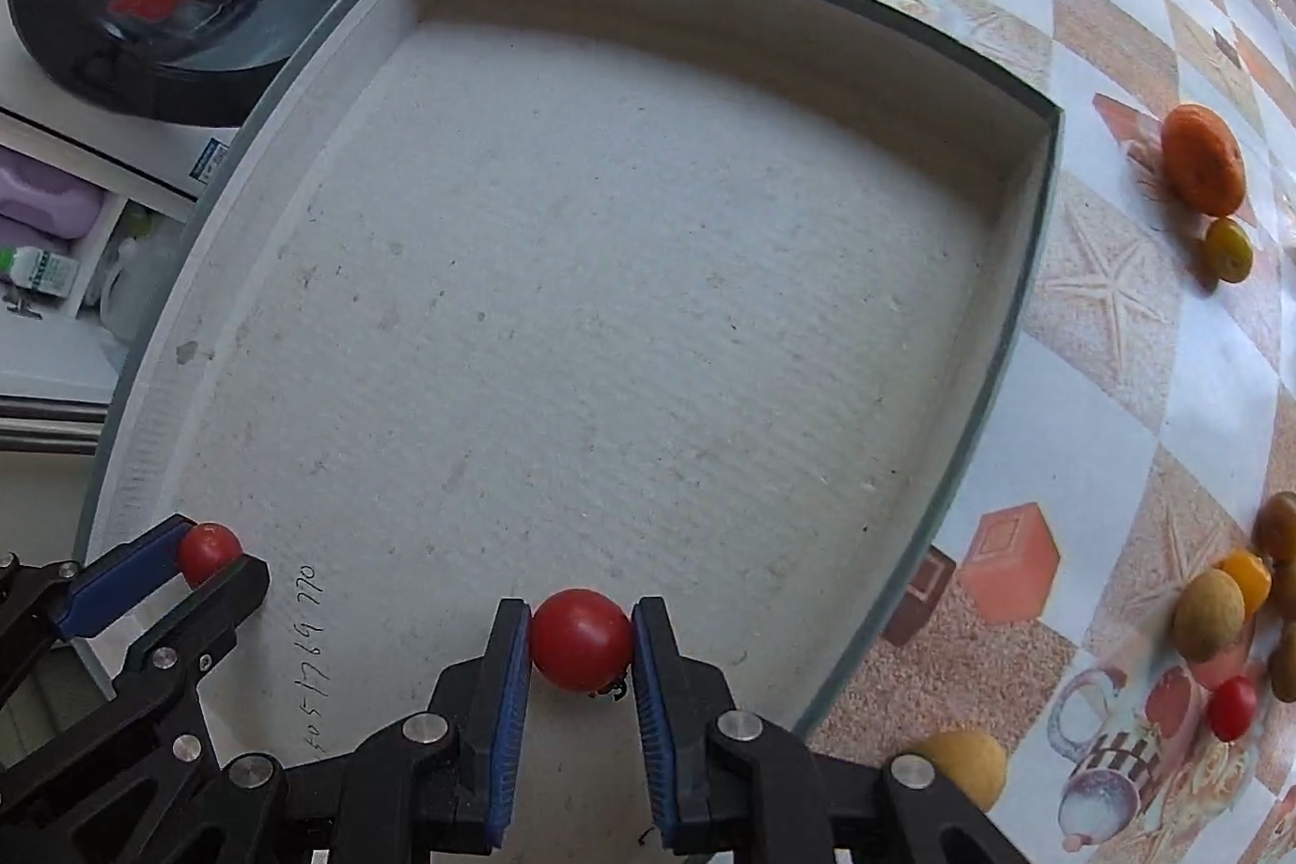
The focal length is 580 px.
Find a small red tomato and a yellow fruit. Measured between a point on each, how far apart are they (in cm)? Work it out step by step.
Small red tomato: pixel (578, 630), depth: about 11.5 cm
Yellow fruit: pixel (964, 753), depth: about 10.0 cm
Difference across the image: about 9.6 cm
Depth difference = 11.5 - 10.0 = 1.5 cm
Distance = sqrt(difference across the image^2 + depth difference^2) = sqrt(9.6^2 + 1.5^2) = 9.7 cm
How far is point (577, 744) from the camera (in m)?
0.135
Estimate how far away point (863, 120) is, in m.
0.123
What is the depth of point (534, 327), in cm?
14.2
